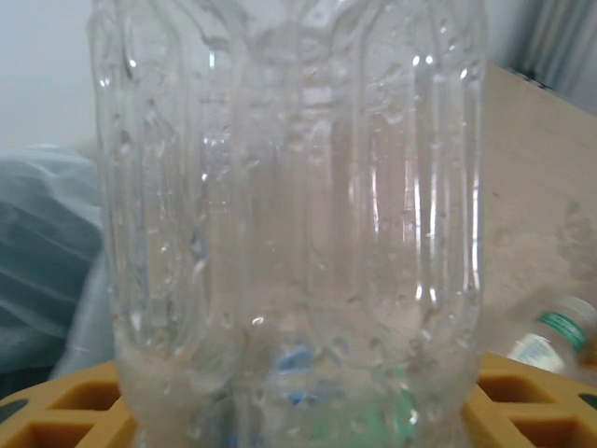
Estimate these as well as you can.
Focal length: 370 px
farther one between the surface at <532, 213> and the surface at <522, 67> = the surface at <522, 67>
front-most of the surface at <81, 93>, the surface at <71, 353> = the surface at <71, 353>
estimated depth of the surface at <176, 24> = 8 centimetres
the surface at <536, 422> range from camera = 6 centimetres
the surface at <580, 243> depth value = 42 centimetres
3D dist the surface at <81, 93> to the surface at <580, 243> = 61 centimetres
